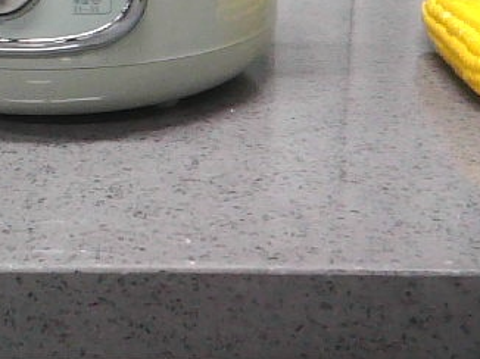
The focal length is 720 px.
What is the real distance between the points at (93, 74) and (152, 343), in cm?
13.3
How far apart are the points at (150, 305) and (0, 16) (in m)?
0.145
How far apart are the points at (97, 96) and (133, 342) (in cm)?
12.8
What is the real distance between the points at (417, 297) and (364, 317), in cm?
2.0
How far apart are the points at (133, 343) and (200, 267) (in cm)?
3.9
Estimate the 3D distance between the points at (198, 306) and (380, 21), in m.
0.670
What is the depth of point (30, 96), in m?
0.338
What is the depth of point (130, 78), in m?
0.343
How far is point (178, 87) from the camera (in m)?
0.361
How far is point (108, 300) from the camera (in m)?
0.257
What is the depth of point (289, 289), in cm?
25.4
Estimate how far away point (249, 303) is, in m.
0.256
